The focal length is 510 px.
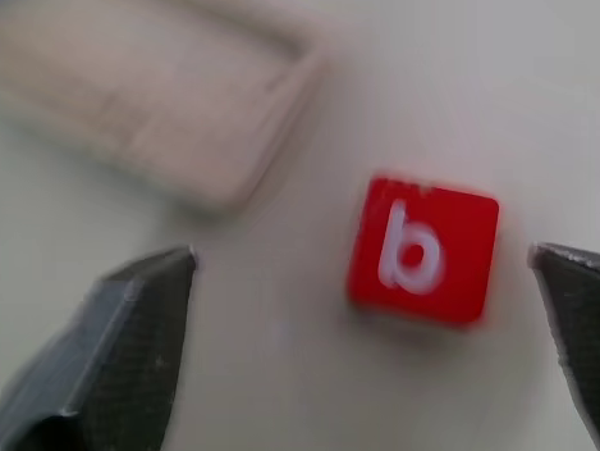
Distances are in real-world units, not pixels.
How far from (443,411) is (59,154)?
11.3cm

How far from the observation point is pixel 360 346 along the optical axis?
11.2 cm

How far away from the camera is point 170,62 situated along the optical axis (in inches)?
5.40

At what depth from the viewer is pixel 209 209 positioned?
0.414ft

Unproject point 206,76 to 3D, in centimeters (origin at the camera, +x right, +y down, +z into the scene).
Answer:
(-2.5, -4.0, 13.5)

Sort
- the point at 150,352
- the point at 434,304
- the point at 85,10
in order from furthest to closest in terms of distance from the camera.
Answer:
the point at 85,10 → the point at 434,304 → the point at 150,352

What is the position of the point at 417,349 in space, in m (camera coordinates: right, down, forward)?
(0.026, 0.027, 0.111)

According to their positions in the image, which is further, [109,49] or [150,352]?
[109,49]

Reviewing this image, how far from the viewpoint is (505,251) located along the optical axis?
0.12m

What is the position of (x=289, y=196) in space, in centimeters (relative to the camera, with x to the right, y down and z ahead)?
(-0.2, -0.7, 12.5)

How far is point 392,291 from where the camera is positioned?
0.11 metres

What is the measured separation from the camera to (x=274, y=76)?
0.13m

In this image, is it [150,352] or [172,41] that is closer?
[150,352]

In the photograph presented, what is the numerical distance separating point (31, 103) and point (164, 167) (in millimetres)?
44

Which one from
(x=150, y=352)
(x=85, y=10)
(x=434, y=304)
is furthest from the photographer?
(x=85, y=10)

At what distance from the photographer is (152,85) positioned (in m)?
0.14

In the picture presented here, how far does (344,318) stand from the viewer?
0.12 metres

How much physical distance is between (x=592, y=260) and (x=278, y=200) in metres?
0.07

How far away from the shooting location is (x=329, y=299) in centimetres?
11.6

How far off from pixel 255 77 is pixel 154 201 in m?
0.04

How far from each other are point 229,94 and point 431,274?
2.75 inches

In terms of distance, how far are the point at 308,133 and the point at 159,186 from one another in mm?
40
